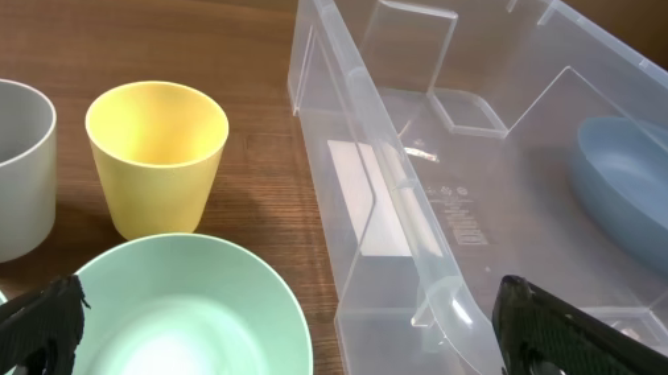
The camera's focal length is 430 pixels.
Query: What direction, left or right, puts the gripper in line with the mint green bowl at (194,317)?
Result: left
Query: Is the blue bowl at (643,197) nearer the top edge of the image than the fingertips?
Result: yes
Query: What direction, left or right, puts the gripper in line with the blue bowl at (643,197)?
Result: right
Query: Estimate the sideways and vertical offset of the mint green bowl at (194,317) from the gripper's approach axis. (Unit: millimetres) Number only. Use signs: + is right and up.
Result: (-54, -122)
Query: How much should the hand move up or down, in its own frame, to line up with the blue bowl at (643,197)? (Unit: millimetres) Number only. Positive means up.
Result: -112
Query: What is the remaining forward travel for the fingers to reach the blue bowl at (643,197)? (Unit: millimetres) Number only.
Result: 212
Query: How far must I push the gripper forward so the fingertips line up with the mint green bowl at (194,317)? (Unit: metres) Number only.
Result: 0.103
